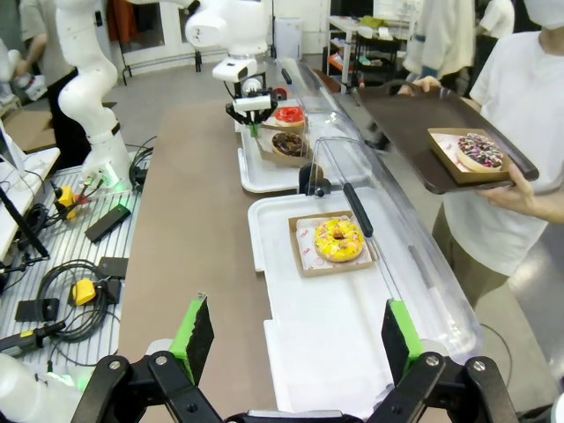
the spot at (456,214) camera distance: 76cm
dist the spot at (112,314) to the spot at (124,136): 244cm
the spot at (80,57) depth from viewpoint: 69cm
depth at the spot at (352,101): 305cm
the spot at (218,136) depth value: 91cm
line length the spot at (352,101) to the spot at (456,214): 259cm
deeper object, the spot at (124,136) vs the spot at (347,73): the spot at (347,73)
